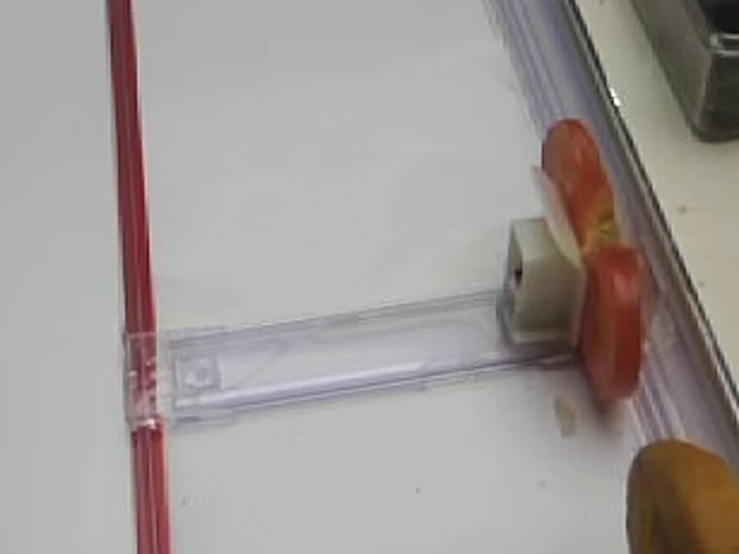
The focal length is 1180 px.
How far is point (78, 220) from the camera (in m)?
0.46
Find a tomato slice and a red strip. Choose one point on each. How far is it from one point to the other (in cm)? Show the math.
Tomato slice: pixel (619, 275), depth ≈ 34.5 cm
Red strip: pixel (148, 444), depth ≈ 39.5 cm
Gap across the image ≈ 15.3 cm
Depth gap = 39.5 - 34.5 = 5.0 cm
Distance = sqrt(gap across the image^2 + depth gap^2) = sqrt(15.3^2 + 5.0^2) = 16.1 cm
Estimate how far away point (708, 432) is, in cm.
37.6
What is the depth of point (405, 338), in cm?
41.1
